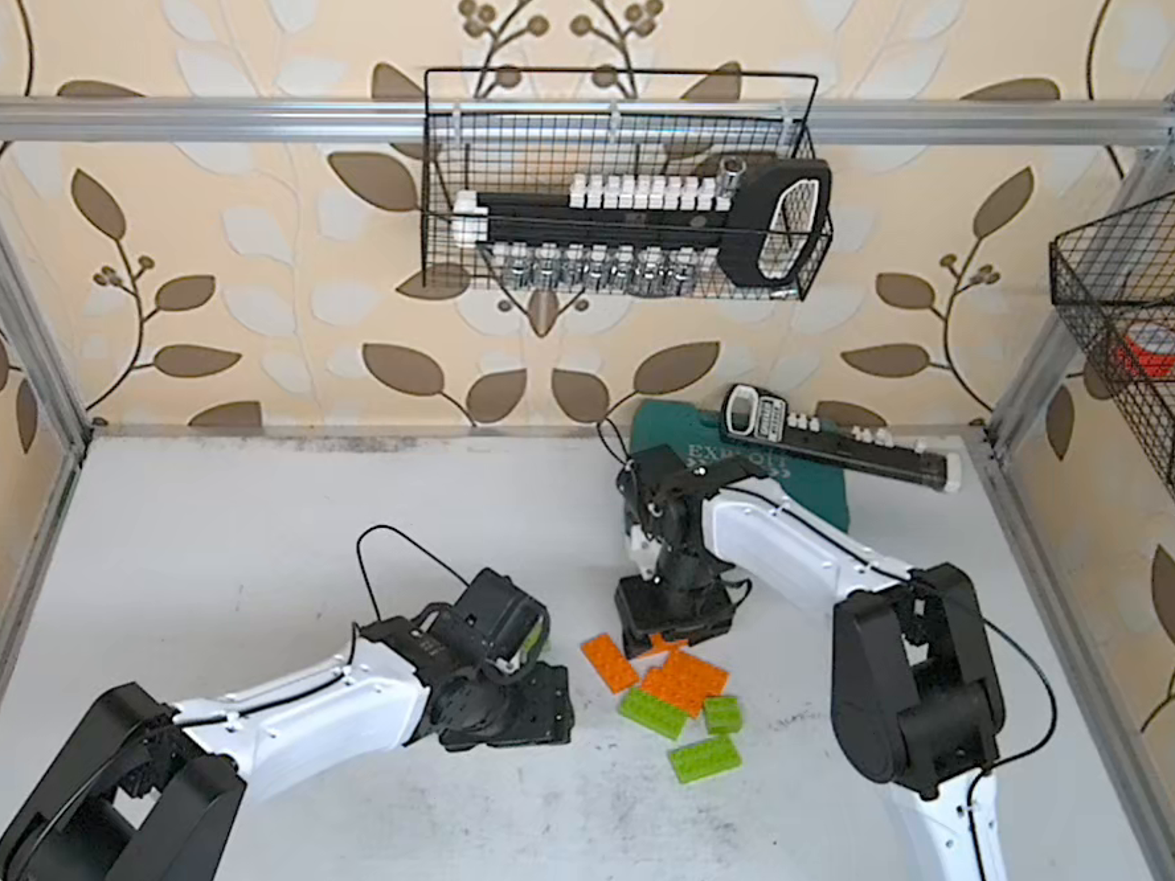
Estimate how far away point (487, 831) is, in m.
0.908
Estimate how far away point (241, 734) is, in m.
0.520
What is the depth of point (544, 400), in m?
1.234
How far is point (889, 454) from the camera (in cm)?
112.4
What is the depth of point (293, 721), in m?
0.552
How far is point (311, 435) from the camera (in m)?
1.238
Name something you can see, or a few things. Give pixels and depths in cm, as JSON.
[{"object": "socket rail on case", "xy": [749, 413], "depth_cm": 116.0}]
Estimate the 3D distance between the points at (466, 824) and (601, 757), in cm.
14.8
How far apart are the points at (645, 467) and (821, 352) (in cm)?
41.6
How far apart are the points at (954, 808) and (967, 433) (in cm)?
76.3
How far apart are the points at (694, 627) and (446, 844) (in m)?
0.311
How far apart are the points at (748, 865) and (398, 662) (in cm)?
44.6
